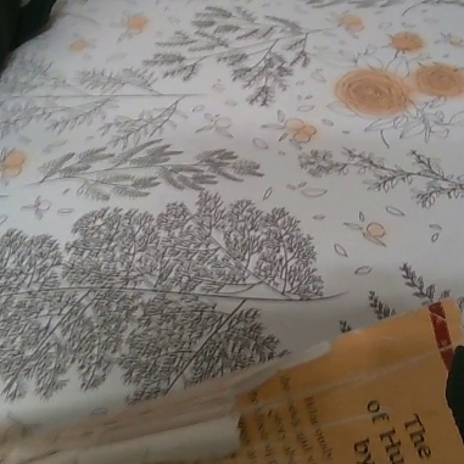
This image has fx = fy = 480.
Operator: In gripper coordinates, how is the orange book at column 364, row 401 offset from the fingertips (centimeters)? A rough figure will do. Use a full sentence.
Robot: Measured from the fingertips in the gripper frame, the orange book at column 364, row 401 lies 4 centimetres right, 4 centimetres down and 3 centimetres forward.
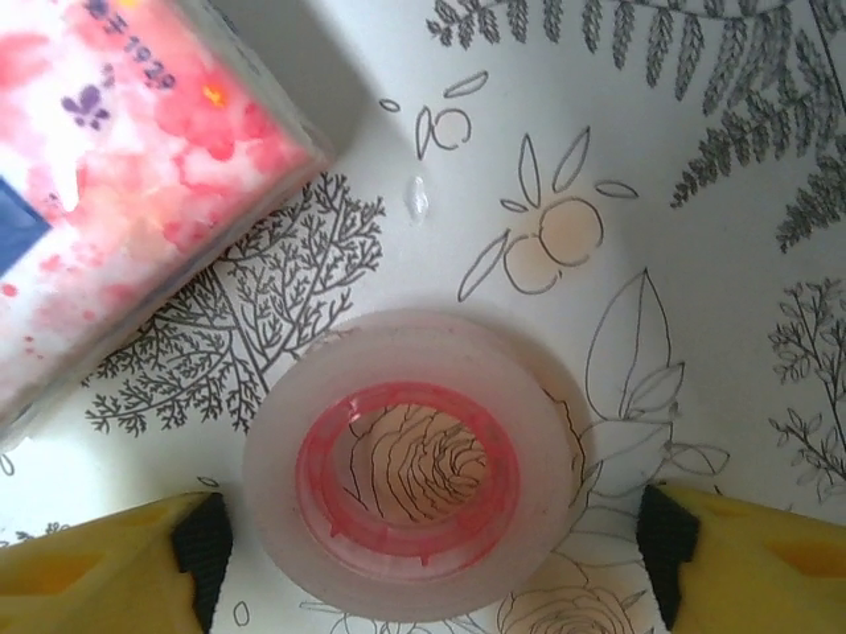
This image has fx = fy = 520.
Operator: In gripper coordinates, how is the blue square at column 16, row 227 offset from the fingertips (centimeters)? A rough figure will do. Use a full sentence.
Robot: Measured from the fingertips in the gripper frame, the blue square at column 16, row 227 lies 4 centimetres left, 6 centimetres up and 2 centimetres back.
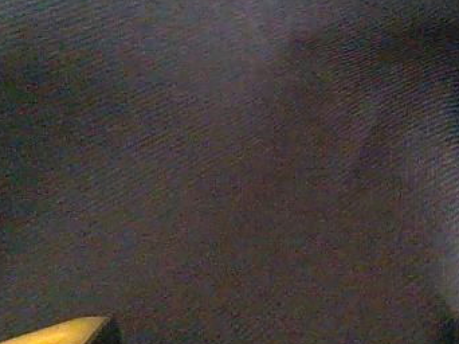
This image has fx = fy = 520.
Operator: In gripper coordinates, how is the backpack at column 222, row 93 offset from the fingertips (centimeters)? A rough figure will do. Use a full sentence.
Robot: Measured from the fingertips in the gripper frame, the backpack at column 222, row 93 lies 1 centimetre left, 3 centimetres up and 3 centimetres forward.
